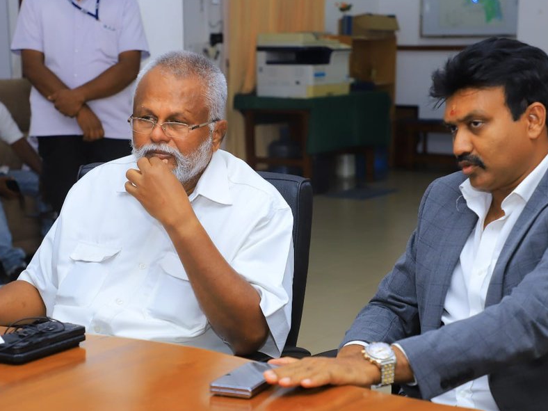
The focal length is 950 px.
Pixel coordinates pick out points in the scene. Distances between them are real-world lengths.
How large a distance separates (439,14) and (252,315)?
8.24m

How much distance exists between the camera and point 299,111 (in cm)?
796

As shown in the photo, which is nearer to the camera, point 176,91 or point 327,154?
point 176,91

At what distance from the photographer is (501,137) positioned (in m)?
1.75

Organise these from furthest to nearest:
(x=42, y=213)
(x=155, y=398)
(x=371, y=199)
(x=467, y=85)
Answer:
1. (x=371, y=199)
2. (x=42, y=213)
3. (x=467, y=85)
4. (x=155, y=398)

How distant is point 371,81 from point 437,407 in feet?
27.4

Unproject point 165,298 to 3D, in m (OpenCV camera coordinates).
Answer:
(-0.23, 0.20, 2.02)

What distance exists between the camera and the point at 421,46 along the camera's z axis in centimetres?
982

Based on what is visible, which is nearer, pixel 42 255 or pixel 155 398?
pixel 155 398

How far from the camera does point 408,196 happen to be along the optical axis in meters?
8.03

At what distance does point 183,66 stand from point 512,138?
2.52ft

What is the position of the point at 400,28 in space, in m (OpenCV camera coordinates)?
(1.32, -1.85, 9.92)

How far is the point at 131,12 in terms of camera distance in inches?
167

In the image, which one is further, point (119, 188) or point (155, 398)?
point (119, 188)

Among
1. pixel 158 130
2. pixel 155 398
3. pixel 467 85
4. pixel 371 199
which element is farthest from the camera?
pixel 371 199

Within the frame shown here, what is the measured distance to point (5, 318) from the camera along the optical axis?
2.08 meters

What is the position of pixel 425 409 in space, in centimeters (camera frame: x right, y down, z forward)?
(21, 28, 127)

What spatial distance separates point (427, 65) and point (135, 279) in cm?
816

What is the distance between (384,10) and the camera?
10031mm

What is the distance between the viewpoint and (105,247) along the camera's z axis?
212 cm

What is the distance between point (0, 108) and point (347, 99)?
362cm

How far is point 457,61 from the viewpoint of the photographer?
177 cm

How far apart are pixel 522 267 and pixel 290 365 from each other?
53 cm
